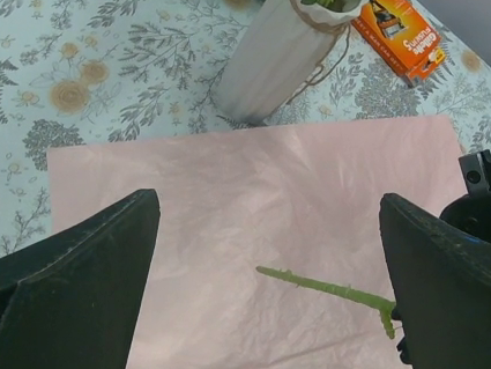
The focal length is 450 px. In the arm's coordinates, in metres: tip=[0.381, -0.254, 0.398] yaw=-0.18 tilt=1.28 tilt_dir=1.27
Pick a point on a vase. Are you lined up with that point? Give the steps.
Vase: pixel (292, 35)
Going straight down, the gripper lands at: (142, 287)
Gap right in the picture ~ 0.087 m
Gap up in the picture ~ 0.200 m
Picture right, in the arm's axes = (cos(yaw), sin(yaw)) = (cos(-0.18), sin(-0.18)) = (0.984, -0.179)
Picture up, in the arm's axes = (-sin(yaw), cos(yaw)) = (0.179, 0.984)
Move = gap right * picture right + gap up * picture up = 0.087 * (0.984, -0.179) + 0.200 * (0.179, 0.984) = (0.121, 0.181) m
New position = tip + move = (0.381, -0.254) + (0.121, 0.181) = (0.502, -0.073) m
Length of the move = sqrt(0.121**2 + 0.181**2) = 0.218 m
Lined up (within 0.02 m)? 0.218 >= 0.02, so no
